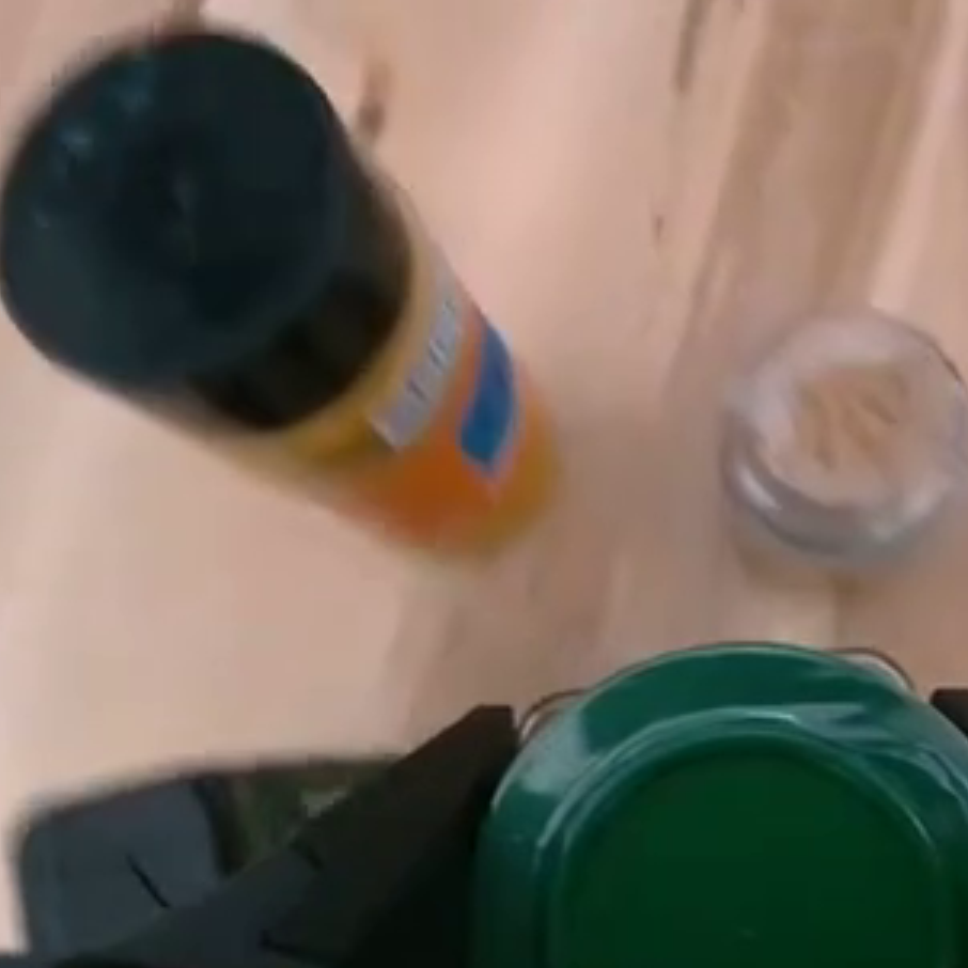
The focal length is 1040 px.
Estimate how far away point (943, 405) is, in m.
0.158
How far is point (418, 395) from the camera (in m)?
0.148
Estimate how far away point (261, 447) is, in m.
0.138
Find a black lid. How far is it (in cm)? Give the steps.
Pixel: (177, 177)
Endpoints: (31, 336), (310, 81)
Span in the image = sqrt((310 - 31)**2 + (336 - 81)**2) = 378 px
Real span ~ 4.3 cm
Distance from the camera = focal length * real span / span in the image = 1040 * 4.3 / 378 = 11.8 cm
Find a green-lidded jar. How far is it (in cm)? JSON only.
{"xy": [754, 924], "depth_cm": 7.7}
